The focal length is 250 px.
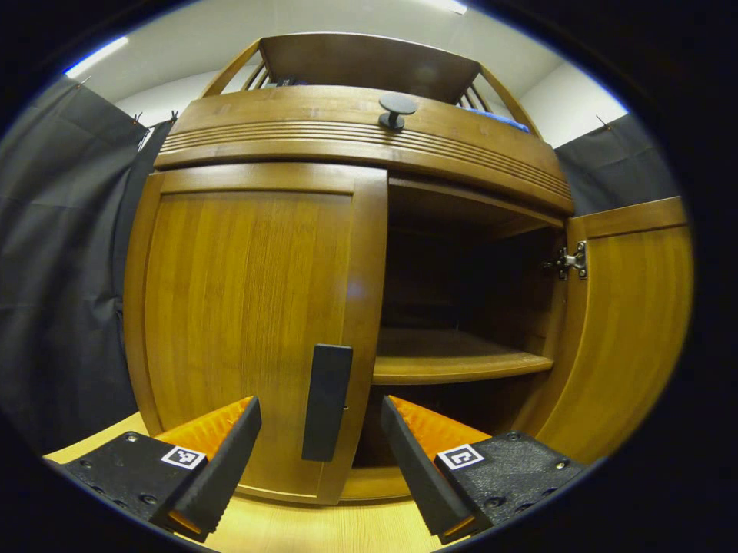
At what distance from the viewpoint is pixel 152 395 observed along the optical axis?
0.174 metres

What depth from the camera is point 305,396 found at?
208 millimetres

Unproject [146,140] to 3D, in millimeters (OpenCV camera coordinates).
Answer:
(-1052, -810, 648)

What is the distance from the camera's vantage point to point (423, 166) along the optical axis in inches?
9.15

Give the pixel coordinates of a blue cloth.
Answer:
[503,119]

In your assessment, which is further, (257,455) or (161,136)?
(161,136)

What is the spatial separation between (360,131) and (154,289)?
0.298 meters

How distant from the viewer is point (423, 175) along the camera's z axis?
9.63 inches

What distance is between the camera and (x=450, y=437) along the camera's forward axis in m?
0.092

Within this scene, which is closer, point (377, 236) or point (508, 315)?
point (377, 236)

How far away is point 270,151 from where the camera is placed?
0.210 meters

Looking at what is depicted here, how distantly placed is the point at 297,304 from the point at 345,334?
5.3 centimetres

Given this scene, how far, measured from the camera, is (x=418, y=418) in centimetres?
11.4

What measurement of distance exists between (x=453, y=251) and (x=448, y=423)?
0.531 metres

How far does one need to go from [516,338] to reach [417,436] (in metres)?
0.351

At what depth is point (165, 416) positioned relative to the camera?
17.6cm

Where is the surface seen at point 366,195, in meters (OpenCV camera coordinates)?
(0.000, -0.088, 0.224)

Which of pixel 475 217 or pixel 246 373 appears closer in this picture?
pixel 246 373
